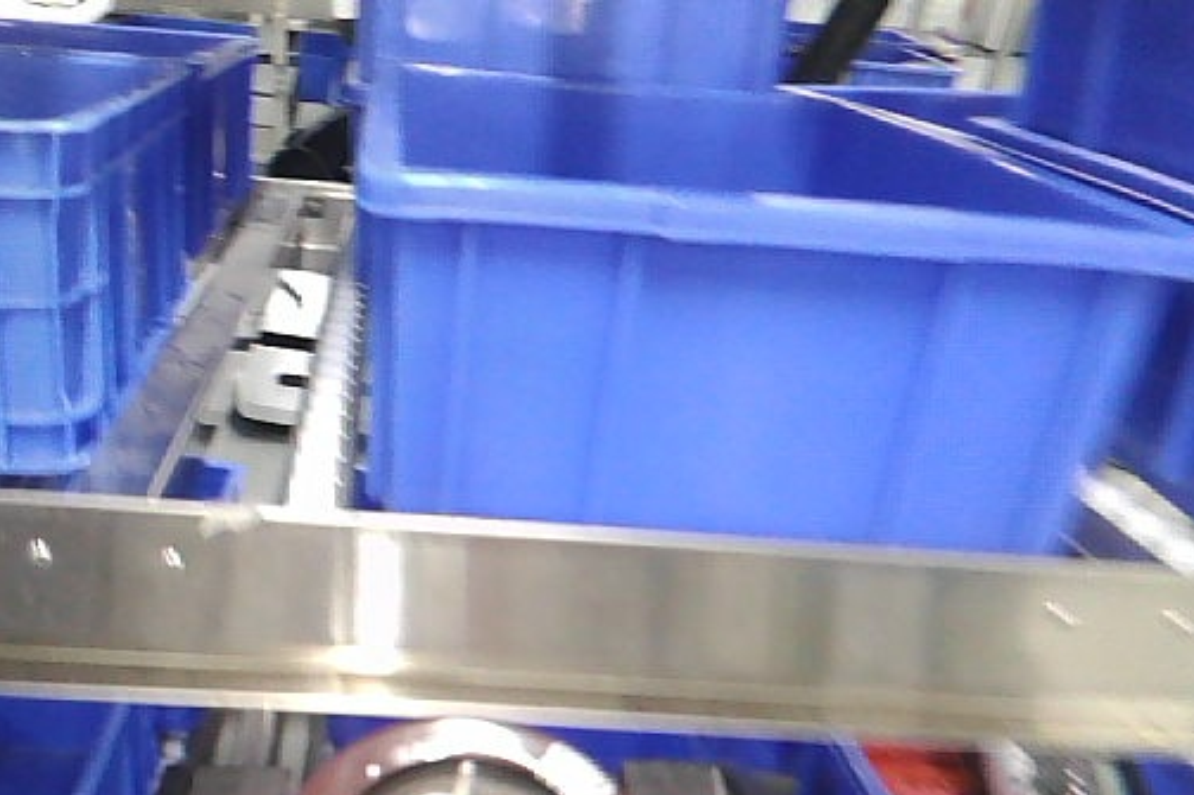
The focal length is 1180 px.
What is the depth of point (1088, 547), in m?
0.617
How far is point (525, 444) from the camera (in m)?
0.540
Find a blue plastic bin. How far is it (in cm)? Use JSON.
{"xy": [732, 314], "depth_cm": 51.0}
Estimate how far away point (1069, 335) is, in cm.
52.6
